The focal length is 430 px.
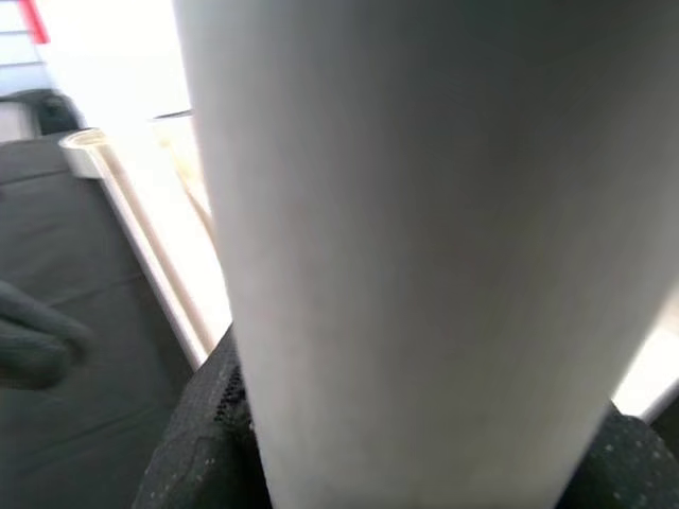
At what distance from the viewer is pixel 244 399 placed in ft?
0.216

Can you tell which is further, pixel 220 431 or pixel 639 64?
pixel 220 431

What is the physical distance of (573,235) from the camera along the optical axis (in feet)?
0.145

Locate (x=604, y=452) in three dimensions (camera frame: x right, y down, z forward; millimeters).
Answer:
(39, 30, 64)

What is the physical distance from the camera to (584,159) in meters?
0.041

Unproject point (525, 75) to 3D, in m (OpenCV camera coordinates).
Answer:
(0.017, -0.016, 0.039)

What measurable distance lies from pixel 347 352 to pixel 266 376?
0.015 metres

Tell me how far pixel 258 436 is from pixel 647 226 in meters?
0.057

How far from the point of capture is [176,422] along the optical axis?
0.064 metres

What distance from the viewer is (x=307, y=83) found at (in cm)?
4.2

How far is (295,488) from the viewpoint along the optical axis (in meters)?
0.062

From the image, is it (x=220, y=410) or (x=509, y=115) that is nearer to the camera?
(x=509, y=115)

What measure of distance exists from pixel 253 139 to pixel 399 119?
0.016m

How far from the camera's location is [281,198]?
0.159 ft

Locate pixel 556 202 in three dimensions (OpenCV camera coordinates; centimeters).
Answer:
(2.1, -0.5, 4.2)

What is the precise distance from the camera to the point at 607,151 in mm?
41

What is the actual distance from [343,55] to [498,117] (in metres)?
0.016

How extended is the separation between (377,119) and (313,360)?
3.1cm

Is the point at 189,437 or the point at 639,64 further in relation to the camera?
the point at 189,437

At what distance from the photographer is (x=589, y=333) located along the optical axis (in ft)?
0.167
